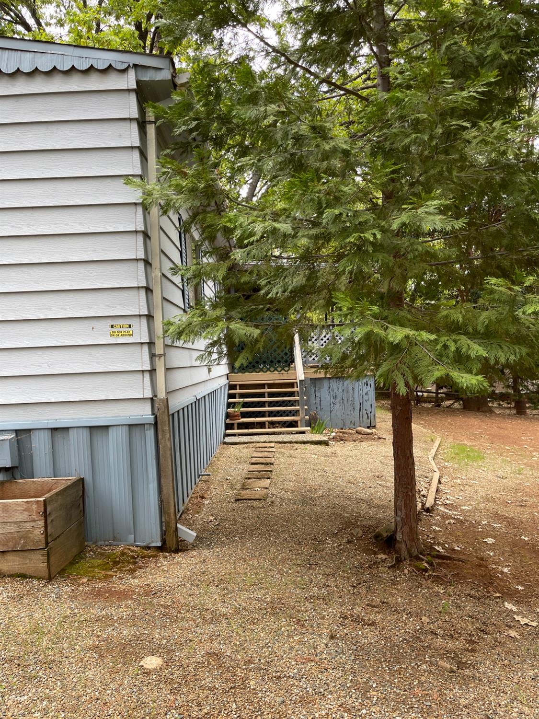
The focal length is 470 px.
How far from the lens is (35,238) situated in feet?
12.6

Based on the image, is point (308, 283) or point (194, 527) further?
point (194, 527)

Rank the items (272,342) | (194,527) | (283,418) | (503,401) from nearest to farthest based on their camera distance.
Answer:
(272,342), (194,527), (283,418), (503,401)

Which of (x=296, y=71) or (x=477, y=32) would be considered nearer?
(x=477, y=32)

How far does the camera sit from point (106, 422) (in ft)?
12.7

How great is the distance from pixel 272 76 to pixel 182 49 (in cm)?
737

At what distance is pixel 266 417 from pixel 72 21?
11.0 meters

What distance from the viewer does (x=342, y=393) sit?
10.0 meters

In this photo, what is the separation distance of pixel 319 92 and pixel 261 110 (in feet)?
4.27

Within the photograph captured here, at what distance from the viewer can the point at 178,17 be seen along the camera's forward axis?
11.1 ft

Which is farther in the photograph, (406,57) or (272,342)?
(272,342)

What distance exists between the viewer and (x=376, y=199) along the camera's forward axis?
3148 mm

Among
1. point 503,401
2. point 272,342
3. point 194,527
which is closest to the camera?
point 272,342

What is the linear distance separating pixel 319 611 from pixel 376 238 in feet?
7.67

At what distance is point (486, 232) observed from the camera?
338 cm

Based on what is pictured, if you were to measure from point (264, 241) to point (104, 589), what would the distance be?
2.58 m

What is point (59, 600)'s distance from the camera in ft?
9.80

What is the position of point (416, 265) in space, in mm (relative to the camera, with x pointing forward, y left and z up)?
(3074, -970, 621)

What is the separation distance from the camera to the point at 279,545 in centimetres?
403

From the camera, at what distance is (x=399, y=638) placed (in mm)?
2695

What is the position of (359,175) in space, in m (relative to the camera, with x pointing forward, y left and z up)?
(2.84, -0.55, 1.12)

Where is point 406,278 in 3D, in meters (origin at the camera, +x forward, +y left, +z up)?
(3.13, -0.92, 0.54)

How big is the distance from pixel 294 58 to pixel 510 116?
1.89m
